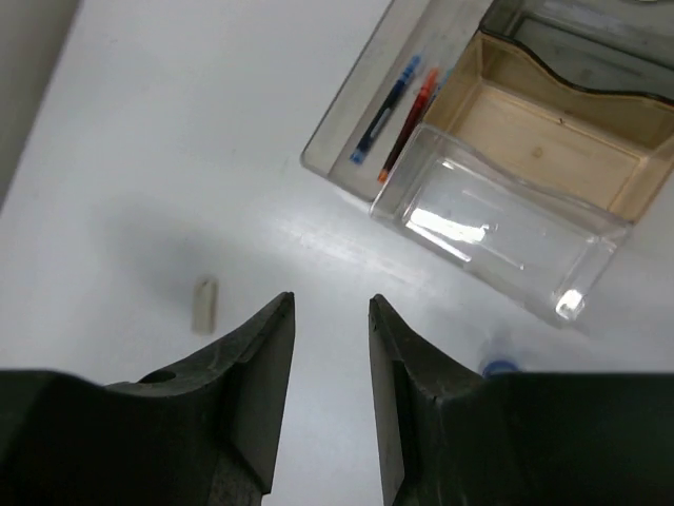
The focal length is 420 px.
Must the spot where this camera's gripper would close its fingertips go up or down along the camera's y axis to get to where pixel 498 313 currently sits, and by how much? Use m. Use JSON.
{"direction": "down", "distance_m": 0.033}

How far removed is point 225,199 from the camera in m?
0.431

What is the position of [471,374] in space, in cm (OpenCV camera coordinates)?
(2.4, 2.4, 7.9)

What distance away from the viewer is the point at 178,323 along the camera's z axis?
43.3 centimetres

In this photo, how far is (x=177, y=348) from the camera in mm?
430

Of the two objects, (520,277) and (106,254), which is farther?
(106,254)

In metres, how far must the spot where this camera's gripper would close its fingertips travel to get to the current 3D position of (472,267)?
0.230

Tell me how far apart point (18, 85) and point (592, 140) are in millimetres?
690

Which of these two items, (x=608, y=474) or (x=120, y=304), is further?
(x=120, y=304)

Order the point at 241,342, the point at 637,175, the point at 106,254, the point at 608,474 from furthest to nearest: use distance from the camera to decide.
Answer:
the point at 106,254
the point at 637,175
the point at 241,342
the point at 608,474

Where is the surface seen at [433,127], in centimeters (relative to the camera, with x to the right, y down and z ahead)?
(6.4, -9.1, 30.6)

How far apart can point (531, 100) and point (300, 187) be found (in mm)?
219

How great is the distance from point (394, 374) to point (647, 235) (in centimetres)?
32.2

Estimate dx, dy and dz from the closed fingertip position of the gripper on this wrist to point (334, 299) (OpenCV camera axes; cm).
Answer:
(-0.5, 2.7, 23.5)

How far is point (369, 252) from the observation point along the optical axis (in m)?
0.378

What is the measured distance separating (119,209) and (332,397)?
0.324m

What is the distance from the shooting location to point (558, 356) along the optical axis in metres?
0.322

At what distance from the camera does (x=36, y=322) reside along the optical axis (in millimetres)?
497

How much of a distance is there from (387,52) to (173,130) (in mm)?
250

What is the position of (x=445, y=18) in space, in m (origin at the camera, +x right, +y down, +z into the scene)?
(0.092, -0.214, 0.378)

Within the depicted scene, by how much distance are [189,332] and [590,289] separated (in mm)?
374

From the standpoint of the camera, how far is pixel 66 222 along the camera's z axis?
498 mm

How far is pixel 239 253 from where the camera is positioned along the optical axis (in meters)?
0.419

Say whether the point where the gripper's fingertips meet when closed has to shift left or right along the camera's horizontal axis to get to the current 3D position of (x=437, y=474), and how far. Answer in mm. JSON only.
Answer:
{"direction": "right", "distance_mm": 19}

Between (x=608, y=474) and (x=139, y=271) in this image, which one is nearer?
(x=608, y=474)

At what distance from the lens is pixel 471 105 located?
1.191 feet

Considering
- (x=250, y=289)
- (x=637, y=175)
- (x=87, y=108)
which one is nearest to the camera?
(x=637, y=175)
